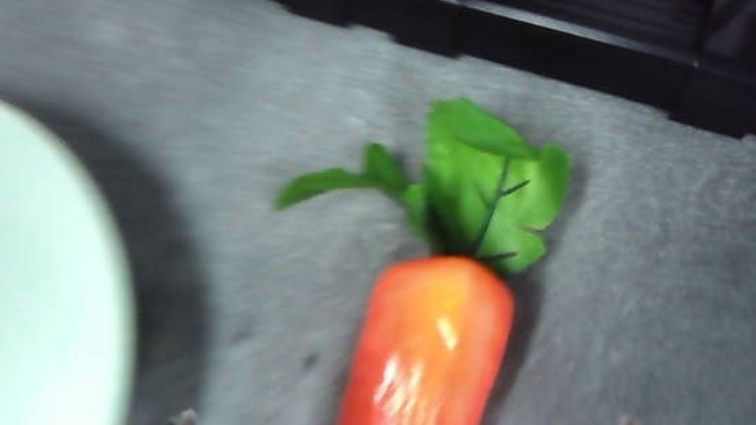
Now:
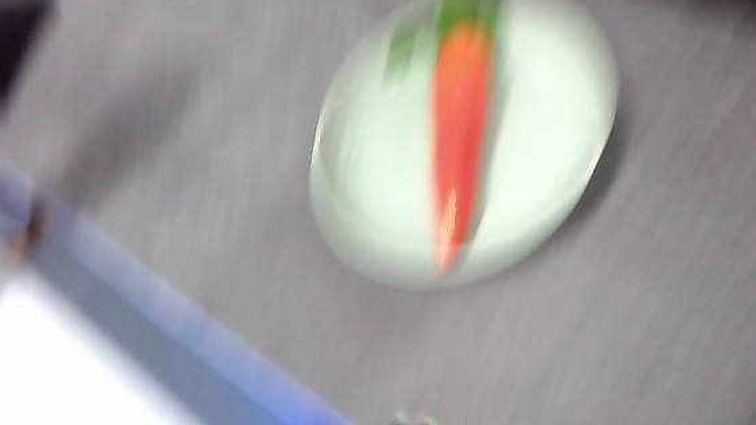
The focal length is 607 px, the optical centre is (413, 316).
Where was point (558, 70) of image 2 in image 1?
[44, 160]
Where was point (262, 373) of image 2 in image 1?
out of view
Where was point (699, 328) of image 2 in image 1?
out of view
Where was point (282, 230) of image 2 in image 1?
out of view
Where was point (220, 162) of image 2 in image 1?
out of view
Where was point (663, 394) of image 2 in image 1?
out of view
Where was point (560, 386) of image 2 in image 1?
out of view
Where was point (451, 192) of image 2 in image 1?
out of view
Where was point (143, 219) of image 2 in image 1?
out of view
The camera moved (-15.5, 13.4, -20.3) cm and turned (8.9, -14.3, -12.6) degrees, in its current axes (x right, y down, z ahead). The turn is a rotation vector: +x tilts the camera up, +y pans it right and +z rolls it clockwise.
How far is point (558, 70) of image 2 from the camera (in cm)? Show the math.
In image 1: (44, 160)
Lens distortion: small
With the camera's turn undone = (44, 160) rotated by (-8.9, 14.3, 12.6) degrees = (261, 217)
Disparity in x = 261 - 558 = -297 px
Pixels from centre = 261 - 413 = -152 px
Depth = (focal length * move right - pixels from centre * move ahead) / disparity = (607 * (-15.5) - (-152) * (-20.3)) / (-297) = (-9408.5 - 3085.6) / (-297) = -12494.1 / (-297) = 42.1 cm
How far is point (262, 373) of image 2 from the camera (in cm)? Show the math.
In image 1: out of view, so can't triangulate
Depth: about 40.6 cm
